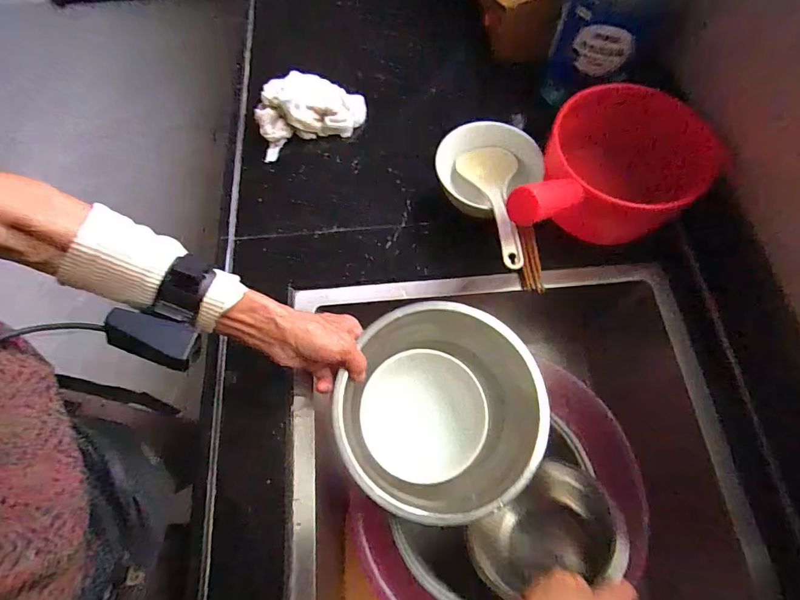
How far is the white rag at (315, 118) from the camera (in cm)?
59.2
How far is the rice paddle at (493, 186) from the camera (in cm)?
48.4
